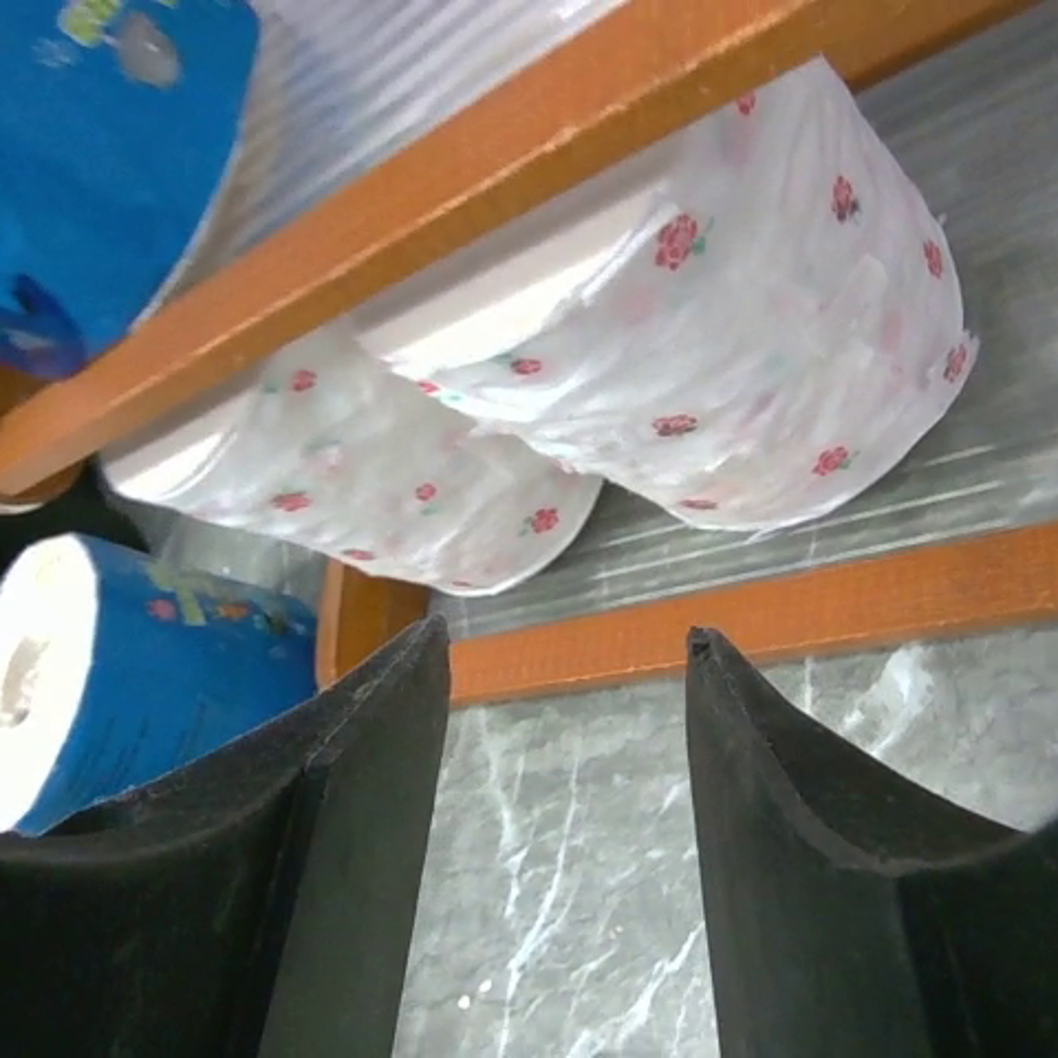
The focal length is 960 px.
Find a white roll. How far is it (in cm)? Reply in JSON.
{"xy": [695, 329], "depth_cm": 17.8}
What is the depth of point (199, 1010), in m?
0.06
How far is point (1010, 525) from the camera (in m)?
0.23
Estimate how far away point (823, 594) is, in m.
0.24
